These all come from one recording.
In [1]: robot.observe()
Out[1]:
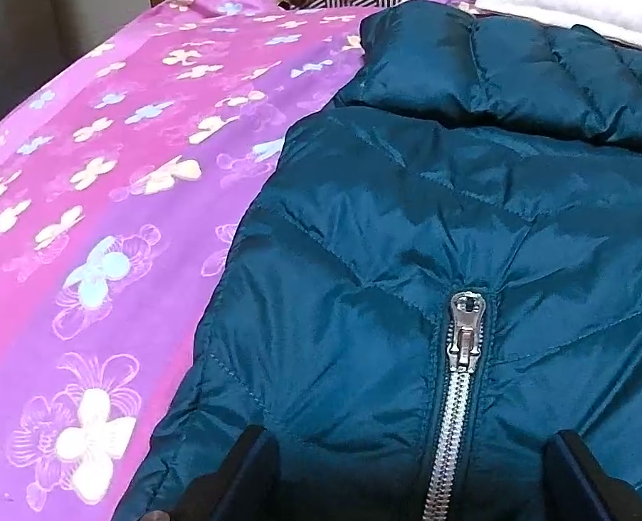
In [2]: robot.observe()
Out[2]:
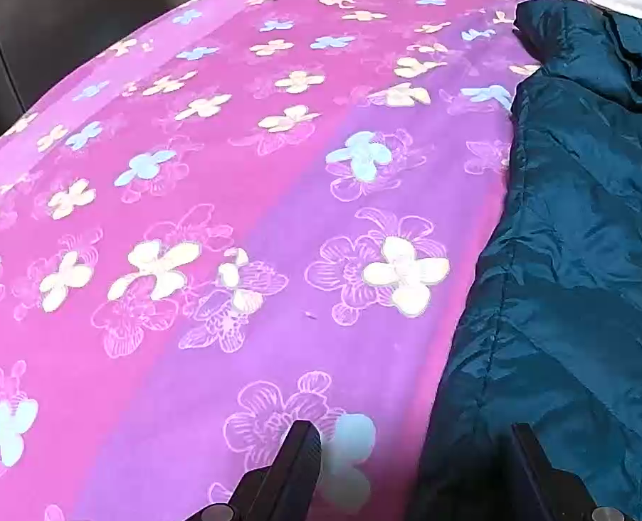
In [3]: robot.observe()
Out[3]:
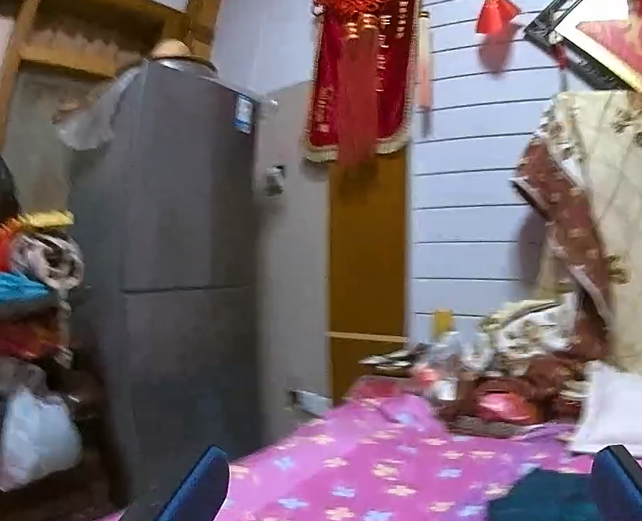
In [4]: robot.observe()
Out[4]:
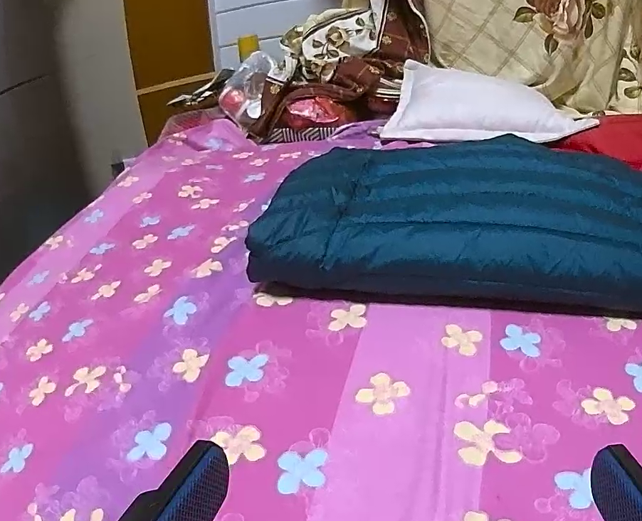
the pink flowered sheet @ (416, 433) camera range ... 0.29 m
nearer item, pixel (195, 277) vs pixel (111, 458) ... pixel (111, 458)
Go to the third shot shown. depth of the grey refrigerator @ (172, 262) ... 1.29 m
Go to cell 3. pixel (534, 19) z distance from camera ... 1.25 m
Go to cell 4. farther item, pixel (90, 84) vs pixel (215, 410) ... pixel (90, 84)
